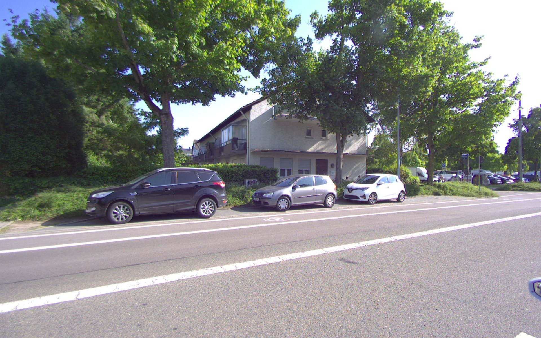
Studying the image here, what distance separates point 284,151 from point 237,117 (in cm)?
592

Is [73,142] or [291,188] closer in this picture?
[291,188]

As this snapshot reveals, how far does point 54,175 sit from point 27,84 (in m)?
4.04

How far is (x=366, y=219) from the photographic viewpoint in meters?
8.63

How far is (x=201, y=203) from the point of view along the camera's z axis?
1003 centimetres

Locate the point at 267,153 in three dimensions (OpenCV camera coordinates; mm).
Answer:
(-423, -1444, 23629)

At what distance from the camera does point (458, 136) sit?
2185cm

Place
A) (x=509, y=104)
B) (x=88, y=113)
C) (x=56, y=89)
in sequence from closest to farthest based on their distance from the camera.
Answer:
1. (x=56, y=89)
2. (x=509, y=104)
3. (x=88, y=113)

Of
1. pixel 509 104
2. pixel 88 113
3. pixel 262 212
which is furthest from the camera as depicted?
pixel 88 113

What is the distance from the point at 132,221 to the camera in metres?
8.72

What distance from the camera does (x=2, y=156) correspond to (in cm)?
1150

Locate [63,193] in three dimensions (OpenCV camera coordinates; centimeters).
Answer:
(-737, 74, 976)

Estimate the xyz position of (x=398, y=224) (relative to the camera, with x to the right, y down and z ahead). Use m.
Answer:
(3.52, 1.44, 7.78)

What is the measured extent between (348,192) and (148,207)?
9.88m

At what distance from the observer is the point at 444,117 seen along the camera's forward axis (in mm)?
19308

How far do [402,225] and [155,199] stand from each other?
24.5 ft

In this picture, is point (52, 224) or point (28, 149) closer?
point (52, 224)

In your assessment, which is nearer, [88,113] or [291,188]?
[291,188]

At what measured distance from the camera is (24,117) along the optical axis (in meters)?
11.6

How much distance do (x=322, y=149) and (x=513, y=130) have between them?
87.2ft

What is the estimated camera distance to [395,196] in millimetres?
15842

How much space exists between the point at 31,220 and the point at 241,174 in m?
10.7

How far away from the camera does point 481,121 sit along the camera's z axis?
19321 mm
